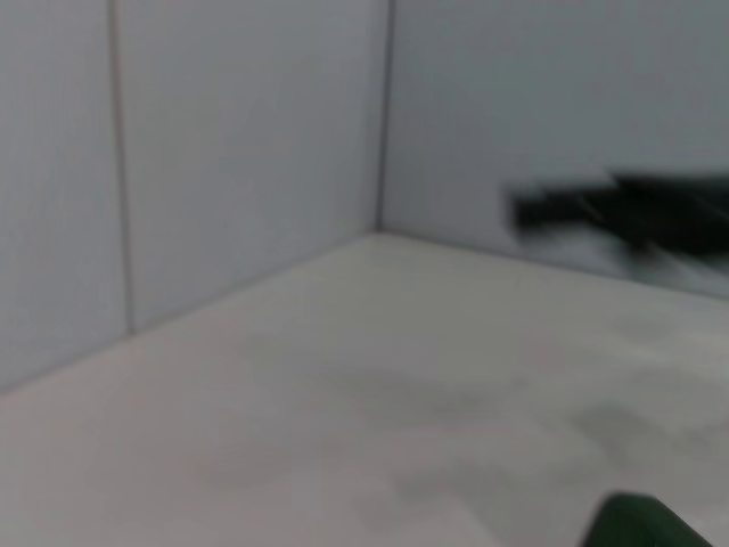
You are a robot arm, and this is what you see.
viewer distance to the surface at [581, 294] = 71.2cm.
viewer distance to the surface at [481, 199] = 78.1cm.
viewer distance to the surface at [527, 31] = 72.7cm.
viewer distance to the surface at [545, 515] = 37.5cm.
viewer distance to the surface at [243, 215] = 62.2cm.
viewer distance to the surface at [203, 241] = 58.2cm.
